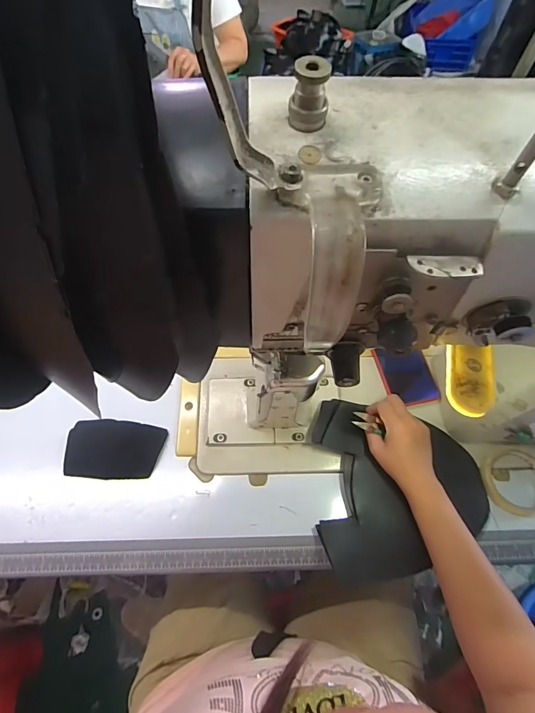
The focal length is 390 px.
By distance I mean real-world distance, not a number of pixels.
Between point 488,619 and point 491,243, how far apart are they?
0.401m

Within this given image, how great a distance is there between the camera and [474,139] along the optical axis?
0.198 m

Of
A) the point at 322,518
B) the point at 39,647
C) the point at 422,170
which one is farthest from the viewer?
the point at 39,647

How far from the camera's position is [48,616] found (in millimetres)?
1054

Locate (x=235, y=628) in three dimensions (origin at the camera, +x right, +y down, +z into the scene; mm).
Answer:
(-47, 391, 554)

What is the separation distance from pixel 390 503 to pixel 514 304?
1.119 feet

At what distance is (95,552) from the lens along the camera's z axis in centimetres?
49.0

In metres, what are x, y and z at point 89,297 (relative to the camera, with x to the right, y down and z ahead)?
(-0.061, -0.020, 0.132)

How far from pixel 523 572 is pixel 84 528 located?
48.57 inches

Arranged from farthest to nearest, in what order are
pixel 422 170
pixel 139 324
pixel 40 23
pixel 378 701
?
pixel 378 701
pixel 422 170
pixel 139 324
pixel 40 23

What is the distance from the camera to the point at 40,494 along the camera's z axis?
1.722 ft

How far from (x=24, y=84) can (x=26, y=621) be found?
49.17 inches

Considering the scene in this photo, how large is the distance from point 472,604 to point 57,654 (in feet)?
3.622

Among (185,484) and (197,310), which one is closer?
(197,310)

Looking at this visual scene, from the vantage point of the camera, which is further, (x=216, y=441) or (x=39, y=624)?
(x=39, y=624)

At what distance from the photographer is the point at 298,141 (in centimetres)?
19.2

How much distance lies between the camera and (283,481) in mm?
539

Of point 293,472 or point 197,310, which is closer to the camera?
point 197,310

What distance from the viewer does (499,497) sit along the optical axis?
20.50 inches

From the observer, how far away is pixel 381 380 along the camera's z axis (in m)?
0.606

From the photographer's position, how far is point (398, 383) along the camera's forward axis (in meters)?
0.597

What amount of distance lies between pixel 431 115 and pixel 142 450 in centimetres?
51.3

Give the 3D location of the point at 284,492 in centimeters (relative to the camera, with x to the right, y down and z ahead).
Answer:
(2.4, 18.7, 53.0)
